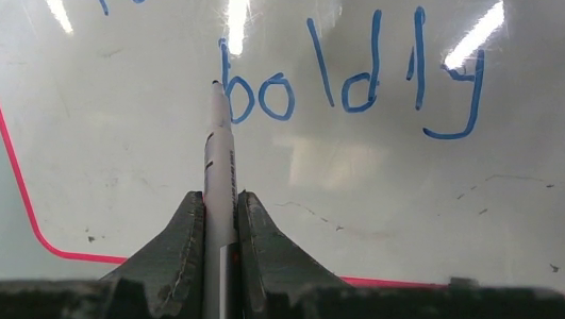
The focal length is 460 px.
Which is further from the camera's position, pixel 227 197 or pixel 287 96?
pixel 287 96

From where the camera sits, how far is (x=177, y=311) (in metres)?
0.060

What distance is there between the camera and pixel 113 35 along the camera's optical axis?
0.263 metres

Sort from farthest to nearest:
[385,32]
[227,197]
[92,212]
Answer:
[92,212], [385,32], [227,197]

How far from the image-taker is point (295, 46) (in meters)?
0.242

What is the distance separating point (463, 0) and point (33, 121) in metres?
0.275

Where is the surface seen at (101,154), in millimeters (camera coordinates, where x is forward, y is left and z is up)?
(301, 124, 3)

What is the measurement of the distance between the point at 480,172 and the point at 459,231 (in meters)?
0.036

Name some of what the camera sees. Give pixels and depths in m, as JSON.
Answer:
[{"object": "marker", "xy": [218, 143], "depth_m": 0.145}]

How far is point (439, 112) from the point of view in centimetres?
24.0

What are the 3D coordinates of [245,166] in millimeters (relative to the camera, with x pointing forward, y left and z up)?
(278, 23, -4)

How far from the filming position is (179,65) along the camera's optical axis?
0.261 metres

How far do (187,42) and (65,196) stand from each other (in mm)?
159

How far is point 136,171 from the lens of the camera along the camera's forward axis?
299 mm

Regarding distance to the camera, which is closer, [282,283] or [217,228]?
[282,283]

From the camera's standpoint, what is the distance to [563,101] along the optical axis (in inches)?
8.85

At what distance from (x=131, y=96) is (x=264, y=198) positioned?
105 millimetres

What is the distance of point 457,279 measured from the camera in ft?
0.903
